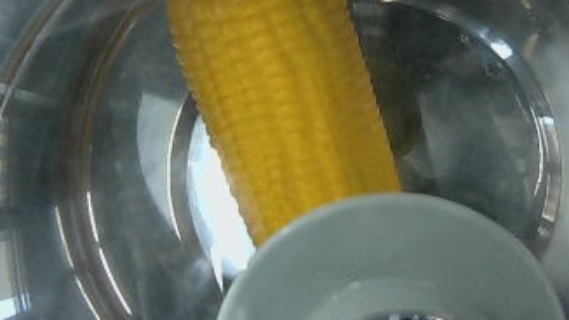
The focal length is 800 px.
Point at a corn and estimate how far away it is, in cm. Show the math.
Pixel: (256, 7)
Endpoints: (199, 110), (357, 47)
Size in pixels = √((357 - 199)² + (110 - 47)²) = 170 px
Actual size ≈ 4.9 cm
Distance from the camera = focal length × actual size / size in pixels = 800 × 4.9 / 170 = 23.1 cm
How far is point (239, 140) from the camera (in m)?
0.226
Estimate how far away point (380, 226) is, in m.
0.158
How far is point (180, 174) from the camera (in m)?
0.258
